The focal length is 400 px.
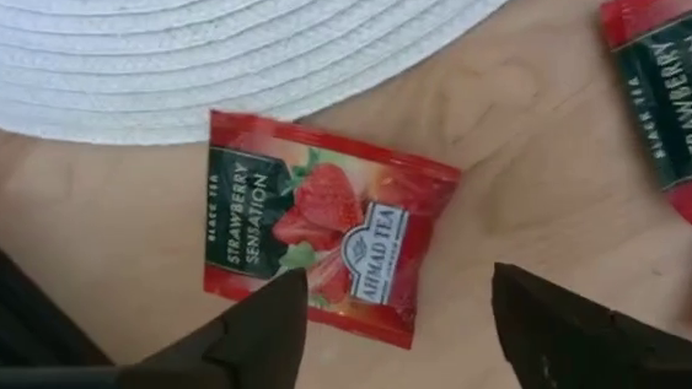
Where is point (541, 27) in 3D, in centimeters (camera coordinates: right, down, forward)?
(5.1, -4.4, 10.3)

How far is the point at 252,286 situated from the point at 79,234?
2.58 inches

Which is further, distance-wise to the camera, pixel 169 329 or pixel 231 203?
pixel 169 329

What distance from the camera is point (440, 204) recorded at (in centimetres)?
11.5

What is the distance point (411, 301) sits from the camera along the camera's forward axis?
0.410 ft

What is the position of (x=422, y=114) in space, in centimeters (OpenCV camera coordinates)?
(2.2, -2.3, 11.4)

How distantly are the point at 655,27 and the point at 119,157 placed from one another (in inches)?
6.22

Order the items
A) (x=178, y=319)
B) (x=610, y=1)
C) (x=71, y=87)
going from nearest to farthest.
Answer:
1. (x=610, y=1)
2. (x=71, y=87)
3. (x=178, y=319)

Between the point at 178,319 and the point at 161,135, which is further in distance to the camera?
the point at 178,319

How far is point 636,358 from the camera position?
56mm

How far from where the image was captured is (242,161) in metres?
0.123

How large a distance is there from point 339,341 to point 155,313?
0.069m

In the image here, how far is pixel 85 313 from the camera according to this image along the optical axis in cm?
15.3

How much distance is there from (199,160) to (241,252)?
3.3 cm

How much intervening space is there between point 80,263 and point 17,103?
0.187 ft

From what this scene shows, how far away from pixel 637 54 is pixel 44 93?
0.558ft

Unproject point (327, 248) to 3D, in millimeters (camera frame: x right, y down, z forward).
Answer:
(-6, 17, 124)

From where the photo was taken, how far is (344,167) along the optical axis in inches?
4.61

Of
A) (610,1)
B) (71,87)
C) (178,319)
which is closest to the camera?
(610,1)

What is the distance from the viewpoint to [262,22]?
0.366 ft

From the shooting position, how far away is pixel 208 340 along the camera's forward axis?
0.066 metres

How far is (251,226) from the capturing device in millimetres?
128

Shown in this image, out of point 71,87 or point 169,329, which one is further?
point 169,329
